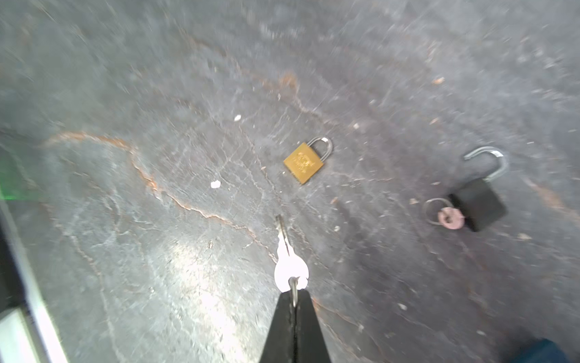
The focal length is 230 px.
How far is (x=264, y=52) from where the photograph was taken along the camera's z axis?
8.85 inches

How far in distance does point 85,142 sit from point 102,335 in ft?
0.495

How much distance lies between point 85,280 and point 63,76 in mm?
183

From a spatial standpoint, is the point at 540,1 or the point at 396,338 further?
the point at 540,1

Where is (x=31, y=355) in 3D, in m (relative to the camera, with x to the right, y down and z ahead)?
(-0.189, 0.120, 0.177)

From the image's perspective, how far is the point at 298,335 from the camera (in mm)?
70

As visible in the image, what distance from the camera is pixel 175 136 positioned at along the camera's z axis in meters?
0.209

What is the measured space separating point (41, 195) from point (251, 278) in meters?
0.193

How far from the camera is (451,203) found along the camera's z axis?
0.189 metres

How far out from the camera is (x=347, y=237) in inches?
7.30

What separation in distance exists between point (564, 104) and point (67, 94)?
0.462 m

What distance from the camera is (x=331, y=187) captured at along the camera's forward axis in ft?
0.638

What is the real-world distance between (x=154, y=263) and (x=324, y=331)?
14.0cm

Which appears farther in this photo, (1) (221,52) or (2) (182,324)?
(1) (221,52)

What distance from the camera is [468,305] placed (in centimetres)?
17.2

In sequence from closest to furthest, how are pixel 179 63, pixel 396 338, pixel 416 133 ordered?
pixel 396 338, pixel 416 133, pixel 179 63

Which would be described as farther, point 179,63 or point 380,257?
point 179,63

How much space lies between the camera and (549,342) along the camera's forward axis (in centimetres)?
15.7

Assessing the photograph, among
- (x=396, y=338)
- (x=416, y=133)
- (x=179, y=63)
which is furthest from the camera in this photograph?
(x=179, y=63)

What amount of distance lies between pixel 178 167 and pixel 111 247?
3.09 inches

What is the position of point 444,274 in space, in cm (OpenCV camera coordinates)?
(12.1, 6.7, 17.7)

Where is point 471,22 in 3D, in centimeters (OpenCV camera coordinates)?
(18.4, -15.0, 22.4)

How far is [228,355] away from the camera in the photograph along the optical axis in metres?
0.171
